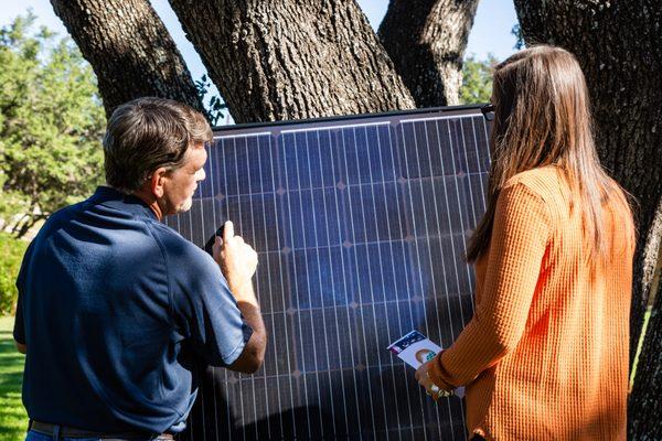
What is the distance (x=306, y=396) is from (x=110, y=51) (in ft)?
9.86

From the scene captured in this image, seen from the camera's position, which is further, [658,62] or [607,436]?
[658,62]

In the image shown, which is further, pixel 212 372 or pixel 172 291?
pixel 212 372

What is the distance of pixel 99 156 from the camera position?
3875 cm

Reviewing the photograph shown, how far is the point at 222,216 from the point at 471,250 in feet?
4.16

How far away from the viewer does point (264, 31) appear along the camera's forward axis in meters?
4.47

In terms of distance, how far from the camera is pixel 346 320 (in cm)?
327

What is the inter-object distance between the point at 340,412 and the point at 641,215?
2.57m

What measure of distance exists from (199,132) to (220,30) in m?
2.08

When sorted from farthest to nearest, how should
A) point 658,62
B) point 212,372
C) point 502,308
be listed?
1. point 658,62
2. point 212,372
3. point 502,308

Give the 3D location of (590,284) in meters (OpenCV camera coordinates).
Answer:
(0.81, 0.20, 2.37)

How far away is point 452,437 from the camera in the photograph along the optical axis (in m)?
3.22

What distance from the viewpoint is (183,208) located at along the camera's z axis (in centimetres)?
284

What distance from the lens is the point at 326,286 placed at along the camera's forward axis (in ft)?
10.8

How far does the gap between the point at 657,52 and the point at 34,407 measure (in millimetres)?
3753

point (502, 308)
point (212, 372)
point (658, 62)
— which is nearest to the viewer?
point (502, 308)

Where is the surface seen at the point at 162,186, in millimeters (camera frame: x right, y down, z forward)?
(-597, -119, 2691)

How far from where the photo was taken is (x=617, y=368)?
2.52m

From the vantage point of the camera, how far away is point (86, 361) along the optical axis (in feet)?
8.09

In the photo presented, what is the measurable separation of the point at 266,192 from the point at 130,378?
1177mm

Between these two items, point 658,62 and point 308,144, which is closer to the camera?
point 308,144

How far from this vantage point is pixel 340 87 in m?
4.46

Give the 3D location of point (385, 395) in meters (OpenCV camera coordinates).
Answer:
(0.23, 0.75, 3.24)
